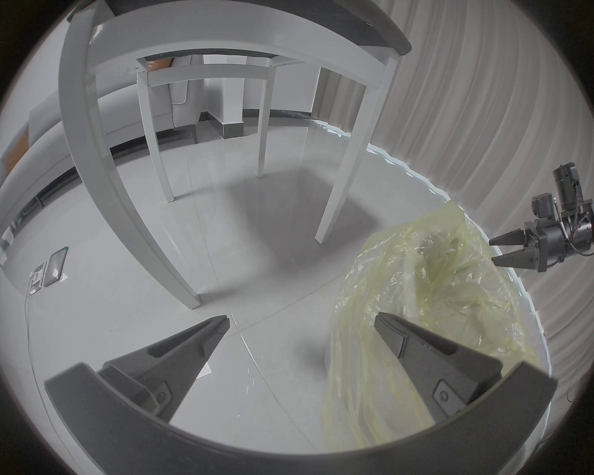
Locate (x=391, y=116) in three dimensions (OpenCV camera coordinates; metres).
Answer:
(0.809, -1.053, 1.041)

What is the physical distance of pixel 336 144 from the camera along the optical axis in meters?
1.14

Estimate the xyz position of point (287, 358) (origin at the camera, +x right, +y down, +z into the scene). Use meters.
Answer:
(-0.018, 0.209, 0.237)

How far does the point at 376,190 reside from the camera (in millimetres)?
710

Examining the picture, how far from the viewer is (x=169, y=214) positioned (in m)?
0.39

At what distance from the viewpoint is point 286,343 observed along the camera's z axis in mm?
255

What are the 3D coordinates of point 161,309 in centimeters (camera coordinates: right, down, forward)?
(-26.8, 14.0, 23.8)

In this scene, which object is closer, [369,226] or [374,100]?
[374,100]

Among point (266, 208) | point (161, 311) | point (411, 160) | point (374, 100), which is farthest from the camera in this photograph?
point (411, 160)

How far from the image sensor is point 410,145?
1.05m

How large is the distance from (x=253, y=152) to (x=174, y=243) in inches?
24.76

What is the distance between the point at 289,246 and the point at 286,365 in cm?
26.3

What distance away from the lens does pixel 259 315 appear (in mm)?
280

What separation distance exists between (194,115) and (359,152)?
91.7cm

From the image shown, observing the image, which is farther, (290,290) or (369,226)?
(369,226)

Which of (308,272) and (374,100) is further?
(308,272)

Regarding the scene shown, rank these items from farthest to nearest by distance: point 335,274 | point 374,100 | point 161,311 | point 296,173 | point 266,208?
point 296,173
point 266,208
point 335,274
point 161,311
point 374,100

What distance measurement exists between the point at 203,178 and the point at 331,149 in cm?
84.4

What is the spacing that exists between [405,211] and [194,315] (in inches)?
32.99

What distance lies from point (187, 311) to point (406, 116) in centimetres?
171.2

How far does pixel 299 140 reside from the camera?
3.334ft

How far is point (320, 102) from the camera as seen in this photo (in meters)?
1.53

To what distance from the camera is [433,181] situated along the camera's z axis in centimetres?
97.7
